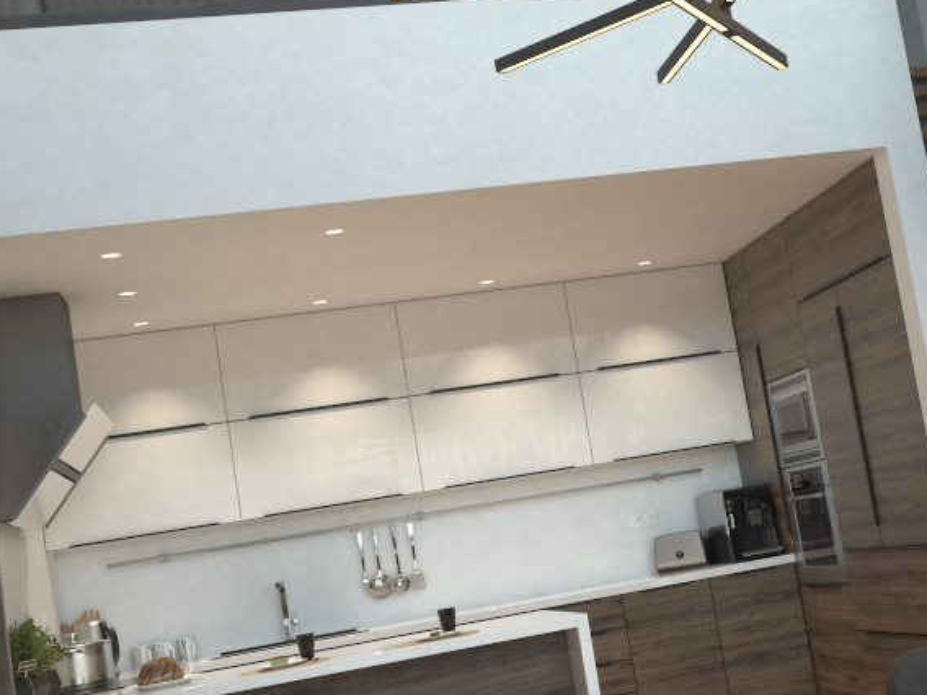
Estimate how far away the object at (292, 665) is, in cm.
496.2
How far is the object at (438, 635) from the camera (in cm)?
503.5
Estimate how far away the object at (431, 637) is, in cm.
507.5
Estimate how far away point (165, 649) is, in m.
6.81
